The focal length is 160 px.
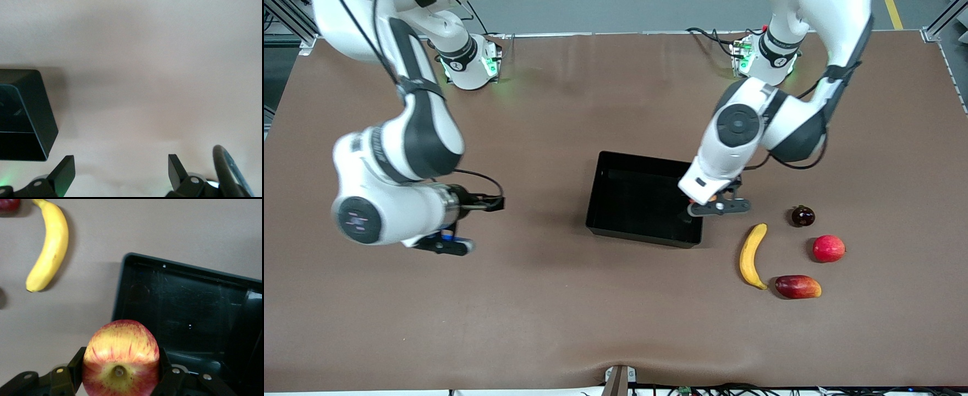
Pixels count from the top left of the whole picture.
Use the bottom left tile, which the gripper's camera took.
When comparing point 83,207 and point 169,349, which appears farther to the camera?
point 169,349

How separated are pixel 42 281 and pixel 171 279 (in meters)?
0.27

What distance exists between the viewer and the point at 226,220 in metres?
0.30

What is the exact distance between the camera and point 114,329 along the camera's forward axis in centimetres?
12.8

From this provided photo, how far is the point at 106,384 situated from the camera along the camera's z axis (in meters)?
0.12

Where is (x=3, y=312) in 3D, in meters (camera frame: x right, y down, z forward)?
(-0.310, 0.031, 0.379)

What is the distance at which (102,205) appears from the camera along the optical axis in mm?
317

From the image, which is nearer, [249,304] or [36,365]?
[249,304]

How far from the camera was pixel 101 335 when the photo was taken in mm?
126

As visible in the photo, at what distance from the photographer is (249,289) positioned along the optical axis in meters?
0.32

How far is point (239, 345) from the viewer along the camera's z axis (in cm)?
34.7

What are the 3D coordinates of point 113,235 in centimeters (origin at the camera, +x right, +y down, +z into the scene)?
(-3.9, -13.1, 32.6)

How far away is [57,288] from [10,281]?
11.3 centimetres

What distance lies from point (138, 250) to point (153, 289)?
0.09 m

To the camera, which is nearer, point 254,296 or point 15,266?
point 254,296

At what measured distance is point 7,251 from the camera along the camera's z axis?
35.1 centimetres

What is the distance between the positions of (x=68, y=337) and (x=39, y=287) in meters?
0.13
